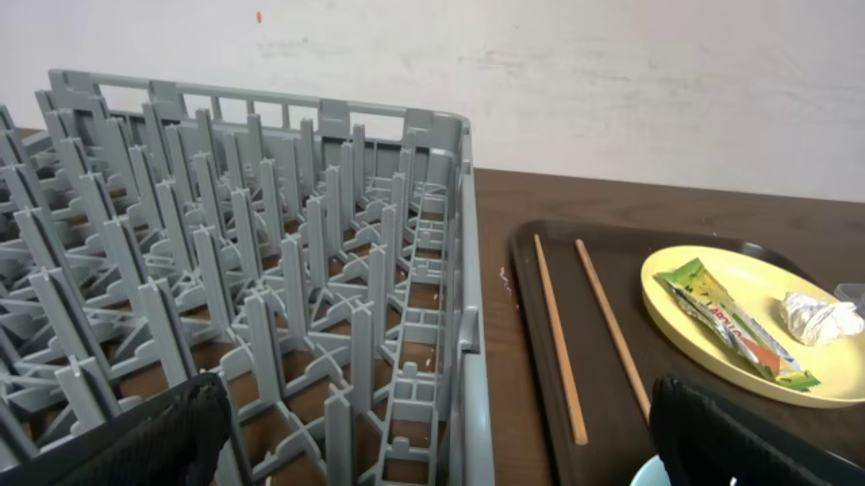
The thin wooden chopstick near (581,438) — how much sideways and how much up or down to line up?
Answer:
4 inches to the right and 6 inches down.
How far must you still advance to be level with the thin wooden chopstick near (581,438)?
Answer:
Around 5 inches.
